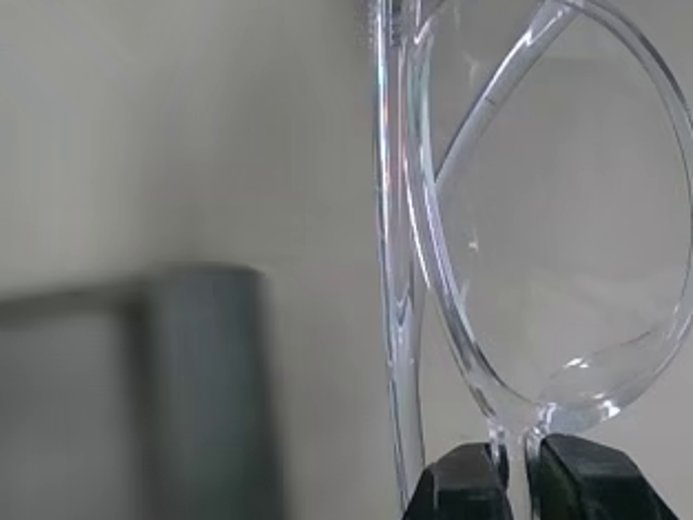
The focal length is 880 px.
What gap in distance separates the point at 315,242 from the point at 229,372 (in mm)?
32

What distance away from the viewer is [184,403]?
17.6 centimetres

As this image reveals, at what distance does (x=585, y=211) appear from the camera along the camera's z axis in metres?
0.169

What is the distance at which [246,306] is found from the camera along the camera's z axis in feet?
0.590

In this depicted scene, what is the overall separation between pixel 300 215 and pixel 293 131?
0.018 meters

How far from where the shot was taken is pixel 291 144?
0.188 m

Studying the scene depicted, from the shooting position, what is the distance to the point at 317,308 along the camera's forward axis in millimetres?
179

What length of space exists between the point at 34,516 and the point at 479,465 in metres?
0.121

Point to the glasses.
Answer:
(550, 224)

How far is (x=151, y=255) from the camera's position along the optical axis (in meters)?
0.185

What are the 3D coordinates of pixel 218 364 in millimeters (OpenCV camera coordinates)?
(-26, 21, 177)

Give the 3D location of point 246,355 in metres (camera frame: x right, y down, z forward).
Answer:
(-0.020, 0.019, 0.177)

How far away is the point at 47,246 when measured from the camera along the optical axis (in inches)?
7.37

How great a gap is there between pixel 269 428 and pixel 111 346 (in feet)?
0.119

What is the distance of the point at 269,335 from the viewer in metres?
0.178
